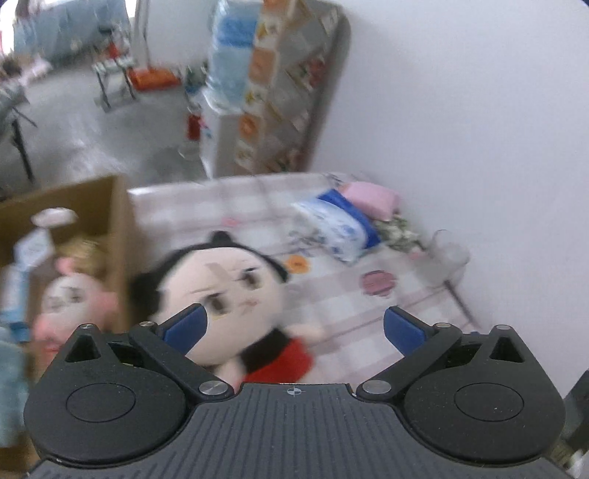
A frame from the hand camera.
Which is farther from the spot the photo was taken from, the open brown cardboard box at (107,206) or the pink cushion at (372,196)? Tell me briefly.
I think the pink cushion.

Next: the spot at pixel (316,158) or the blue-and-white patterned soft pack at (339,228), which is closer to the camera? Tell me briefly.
It's the blue-and-white patterned soft pack at (339,228).

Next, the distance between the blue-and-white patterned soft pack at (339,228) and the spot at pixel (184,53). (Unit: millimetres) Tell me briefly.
Estimated: 2239mm.

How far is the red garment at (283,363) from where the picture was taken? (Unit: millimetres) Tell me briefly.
Roughly 237mm from the viewpoint.

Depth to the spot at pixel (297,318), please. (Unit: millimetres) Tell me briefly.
It's roughly 346mm from the lens.

